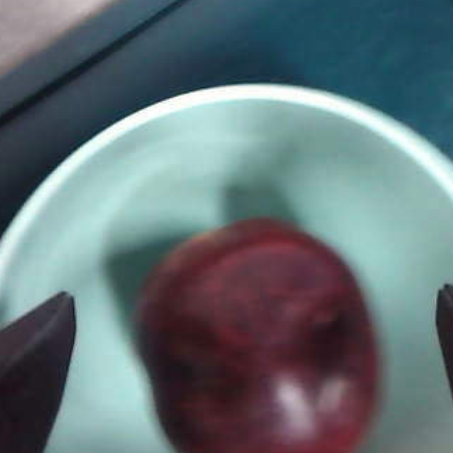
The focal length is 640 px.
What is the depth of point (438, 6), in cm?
22.4
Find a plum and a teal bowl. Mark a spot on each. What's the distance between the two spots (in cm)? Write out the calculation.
Plum: pixel (255, 335), depth ≈ 14.3 cm
Teal bowl: pixel (218, 156), depth ≈ 17.5 cm
Difference across the image ≈ 4.2 cm
Depth difference = 17.5 - 14.3 = 3.2 cm
Distance = √(difference across the image² + depth difference²) = √(4.2² + 3.2²) = 5.3 cm
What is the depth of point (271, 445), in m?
0.139
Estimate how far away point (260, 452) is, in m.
0.139
